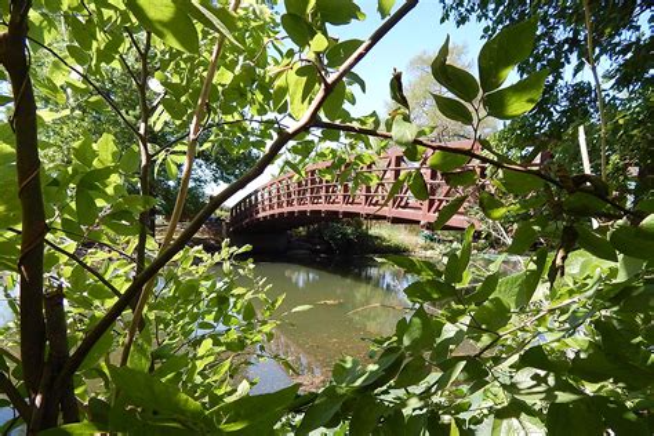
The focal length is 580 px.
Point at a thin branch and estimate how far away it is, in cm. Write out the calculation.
Location: (465, 153)
Edge pixels: (316, 120), (631, 211)
Size in pixels = √((631 − 316)² + (211 − 120)²) = 328 px
Real size ≈ 65.0 cm
Depth = focal length × real size ÷ size in pixels = 580 × 65.0 ÷ 328 = 114.9 cm
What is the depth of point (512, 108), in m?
1.123
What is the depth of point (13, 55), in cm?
112.3
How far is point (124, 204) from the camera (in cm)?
120.5
